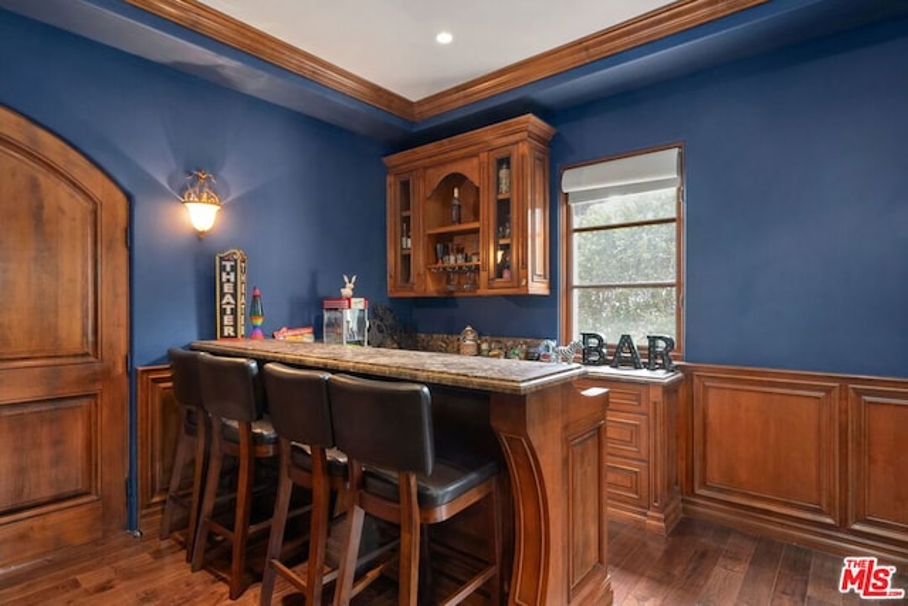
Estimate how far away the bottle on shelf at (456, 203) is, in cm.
402.0
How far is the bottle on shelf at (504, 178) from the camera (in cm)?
362.1
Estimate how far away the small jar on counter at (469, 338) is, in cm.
408.2
